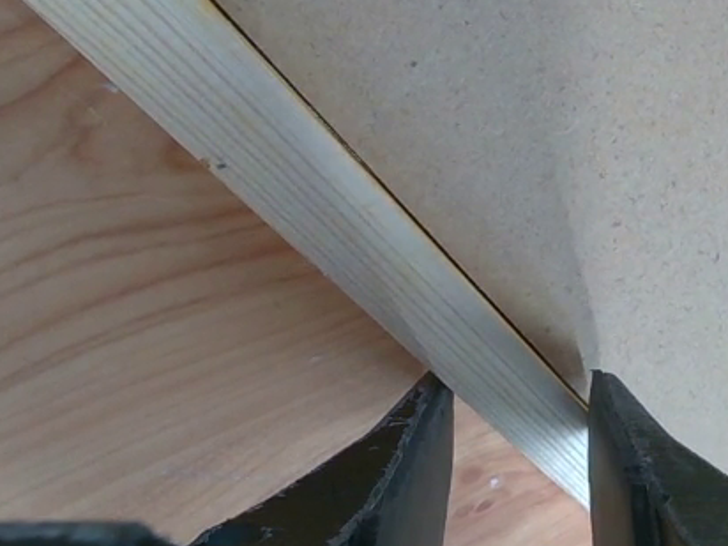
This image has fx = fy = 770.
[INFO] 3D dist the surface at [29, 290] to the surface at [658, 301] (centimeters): 11.5
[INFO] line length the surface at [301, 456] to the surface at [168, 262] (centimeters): 4.9
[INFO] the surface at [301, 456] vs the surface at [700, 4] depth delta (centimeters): 3.0
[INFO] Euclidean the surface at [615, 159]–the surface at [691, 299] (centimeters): 4.2
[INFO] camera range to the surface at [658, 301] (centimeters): 15.4
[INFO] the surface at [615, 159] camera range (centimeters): 13.6
